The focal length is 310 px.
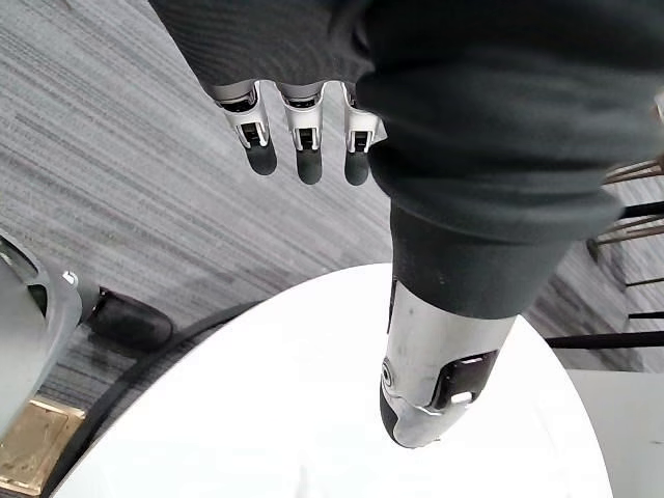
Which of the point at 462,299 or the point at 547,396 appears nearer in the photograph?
the point at 462,299

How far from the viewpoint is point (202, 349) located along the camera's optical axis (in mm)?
233

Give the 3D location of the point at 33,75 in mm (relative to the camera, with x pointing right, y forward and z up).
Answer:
(-536, 539, 319)

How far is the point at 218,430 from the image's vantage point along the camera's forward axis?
230 millimetres

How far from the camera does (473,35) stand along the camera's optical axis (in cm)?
4.5

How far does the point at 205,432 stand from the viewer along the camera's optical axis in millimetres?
225

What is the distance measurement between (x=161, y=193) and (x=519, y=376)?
680 mm

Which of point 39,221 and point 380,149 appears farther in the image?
point 39,221

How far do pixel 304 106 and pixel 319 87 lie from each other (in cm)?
1.6

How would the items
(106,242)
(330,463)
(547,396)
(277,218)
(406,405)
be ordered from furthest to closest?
(277,218), (106,242), (547,396), (330,463), (406,405)

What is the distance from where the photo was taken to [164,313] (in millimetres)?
557

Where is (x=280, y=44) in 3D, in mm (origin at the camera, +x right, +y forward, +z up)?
(-14, 75, 51)

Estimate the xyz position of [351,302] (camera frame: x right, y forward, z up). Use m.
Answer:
(0.010, 0.314, -0.044)

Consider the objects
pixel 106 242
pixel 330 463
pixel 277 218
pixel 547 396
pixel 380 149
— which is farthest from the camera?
pixel 277 218

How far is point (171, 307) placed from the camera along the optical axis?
57.6cm

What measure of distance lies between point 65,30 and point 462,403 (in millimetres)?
869

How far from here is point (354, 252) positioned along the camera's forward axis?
31.87 inches

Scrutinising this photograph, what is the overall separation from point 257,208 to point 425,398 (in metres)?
0.661

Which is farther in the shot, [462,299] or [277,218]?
[277,218]

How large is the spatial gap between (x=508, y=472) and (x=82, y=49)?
97.4 cm

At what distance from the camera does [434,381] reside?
8.7 centimetres

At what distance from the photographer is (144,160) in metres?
0.603

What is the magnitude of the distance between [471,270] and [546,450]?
1.653ft
